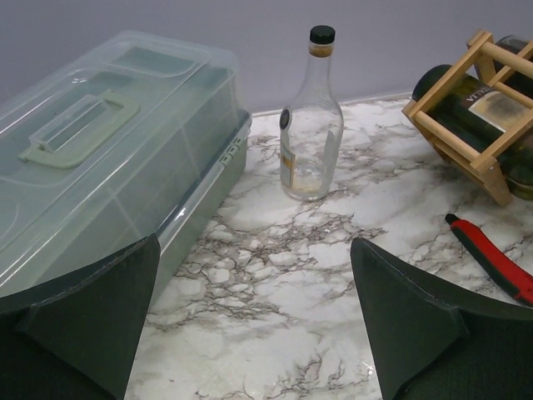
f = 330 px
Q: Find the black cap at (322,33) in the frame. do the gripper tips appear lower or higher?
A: Lower.
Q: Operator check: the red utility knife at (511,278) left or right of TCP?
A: Right.
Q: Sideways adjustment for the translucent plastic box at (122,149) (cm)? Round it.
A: Left 13 cm.
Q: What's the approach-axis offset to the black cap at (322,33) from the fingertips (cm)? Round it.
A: 30 cm.
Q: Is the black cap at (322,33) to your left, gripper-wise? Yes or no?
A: No.
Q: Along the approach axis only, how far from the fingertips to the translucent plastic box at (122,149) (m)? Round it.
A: 0.16 m.
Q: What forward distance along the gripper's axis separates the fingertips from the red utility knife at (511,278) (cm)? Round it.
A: 12 cm.
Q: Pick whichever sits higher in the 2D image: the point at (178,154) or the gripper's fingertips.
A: The point at (178,154).
